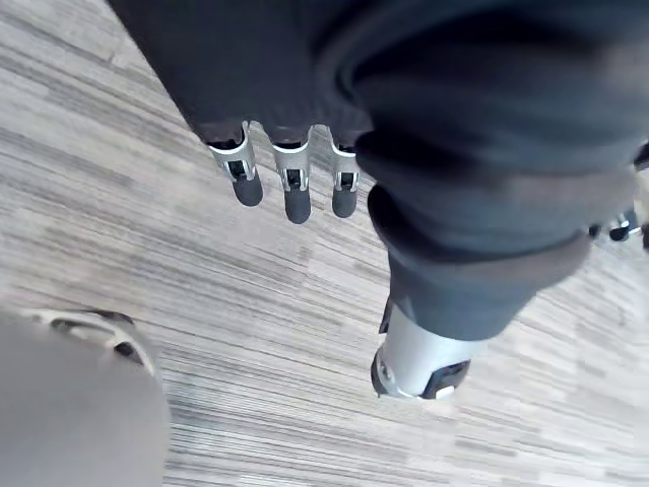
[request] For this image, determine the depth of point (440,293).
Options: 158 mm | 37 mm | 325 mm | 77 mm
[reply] 77 mm
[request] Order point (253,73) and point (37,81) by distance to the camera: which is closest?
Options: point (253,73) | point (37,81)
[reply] point (253,73)
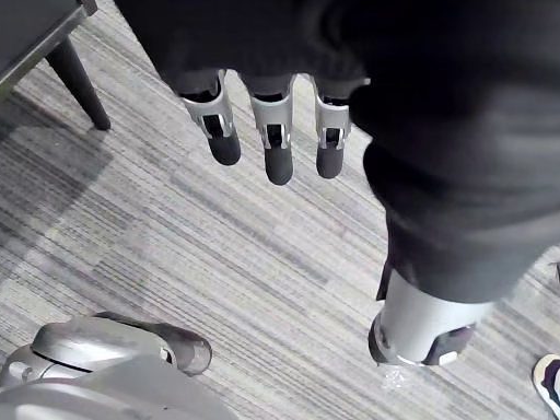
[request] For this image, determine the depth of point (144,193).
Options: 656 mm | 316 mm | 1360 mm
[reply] 656 mm
